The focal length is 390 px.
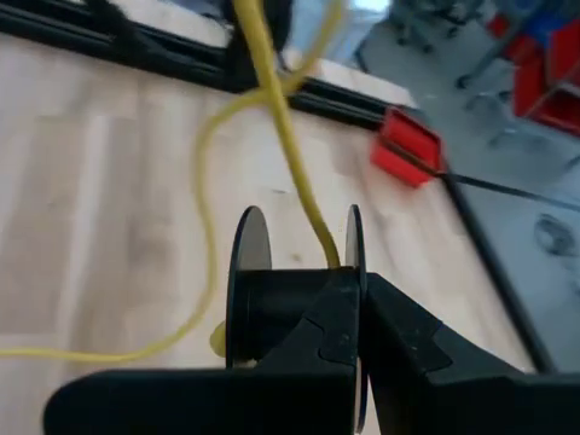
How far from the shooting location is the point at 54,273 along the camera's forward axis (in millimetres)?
328

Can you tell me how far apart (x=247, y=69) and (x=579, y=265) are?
8.699ft

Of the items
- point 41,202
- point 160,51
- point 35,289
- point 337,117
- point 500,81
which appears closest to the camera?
point 35,289

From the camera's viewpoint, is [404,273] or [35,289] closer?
[35,289]

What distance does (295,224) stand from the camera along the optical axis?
0.468 meters

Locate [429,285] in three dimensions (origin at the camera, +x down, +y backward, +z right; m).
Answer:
(0.090, -0.502, 0.184)

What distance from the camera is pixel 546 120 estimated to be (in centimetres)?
274.2

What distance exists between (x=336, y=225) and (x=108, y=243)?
0.853 ft

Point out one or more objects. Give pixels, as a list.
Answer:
- cord [328,244]

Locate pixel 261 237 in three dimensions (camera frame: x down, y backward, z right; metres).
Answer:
(0.007, -0.138, -0.010)

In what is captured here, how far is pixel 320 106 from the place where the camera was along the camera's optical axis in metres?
0.621

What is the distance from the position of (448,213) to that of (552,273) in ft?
6.585

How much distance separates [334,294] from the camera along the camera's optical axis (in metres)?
0.087

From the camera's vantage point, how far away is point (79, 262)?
0.341 meters

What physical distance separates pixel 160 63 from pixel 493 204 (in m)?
2.290

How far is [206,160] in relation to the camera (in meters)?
0.471

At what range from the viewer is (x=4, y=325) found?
0.294 m

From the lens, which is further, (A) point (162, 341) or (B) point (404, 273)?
(B) point (404, 273)
